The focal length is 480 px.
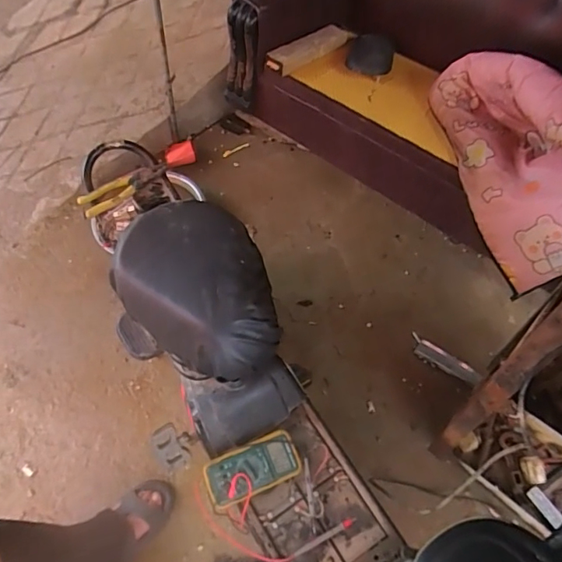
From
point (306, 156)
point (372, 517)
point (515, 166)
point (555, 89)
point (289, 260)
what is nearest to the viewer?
point (372, 517)

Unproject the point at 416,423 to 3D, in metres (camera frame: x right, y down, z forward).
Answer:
(0.383, 0.402, 1.375)

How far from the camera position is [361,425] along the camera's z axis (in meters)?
1.379

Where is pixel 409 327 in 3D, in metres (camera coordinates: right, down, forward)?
(0.404, 0.145, 1.532)

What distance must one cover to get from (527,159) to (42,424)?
1.603 meters

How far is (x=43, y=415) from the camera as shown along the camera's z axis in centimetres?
139.1

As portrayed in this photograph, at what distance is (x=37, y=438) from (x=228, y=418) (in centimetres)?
66.6

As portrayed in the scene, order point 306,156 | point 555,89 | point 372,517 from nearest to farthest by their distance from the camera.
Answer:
point 372,517 → point 555,89 → point 306,156

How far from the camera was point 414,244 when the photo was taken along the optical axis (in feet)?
5.606

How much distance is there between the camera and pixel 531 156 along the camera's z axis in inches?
56.22

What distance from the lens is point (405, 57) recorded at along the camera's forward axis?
1.792 m

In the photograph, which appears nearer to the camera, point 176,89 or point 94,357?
point 94,357

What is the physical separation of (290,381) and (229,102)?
1296mm

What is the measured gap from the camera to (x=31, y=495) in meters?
1.272

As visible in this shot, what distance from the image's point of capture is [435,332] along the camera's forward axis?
5.011 ft

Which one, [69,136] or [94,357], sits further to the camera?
[69,136]

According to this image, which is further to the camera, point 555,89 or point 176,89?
point 176,89

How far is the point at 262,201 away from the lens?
1.814 m

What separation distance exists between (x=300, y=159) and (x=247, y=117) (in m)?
0.307

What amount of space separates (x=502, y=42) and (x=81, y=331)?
1.686 m

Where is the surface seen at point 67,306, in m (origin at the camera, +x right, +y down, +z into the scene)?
(-0.711, 0.084, 1.603)

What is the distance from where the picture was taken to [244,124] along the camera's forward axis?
2069mm

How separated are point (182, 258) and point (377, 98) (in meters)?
1.208
